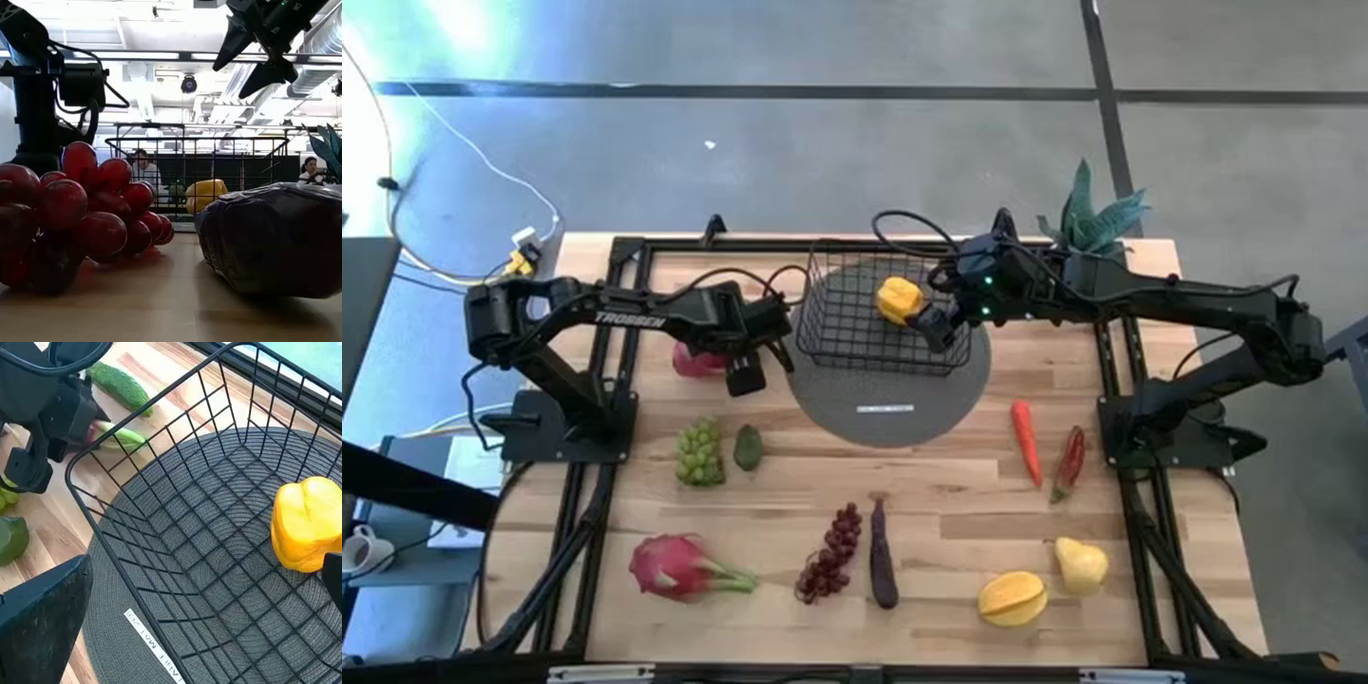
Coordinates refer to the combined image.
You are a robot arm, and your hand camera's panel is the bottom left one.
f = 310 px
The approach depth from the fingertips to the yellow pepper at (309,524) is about 0.146 m.
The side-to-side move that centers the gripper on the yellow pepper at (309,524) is 0.099 m right.
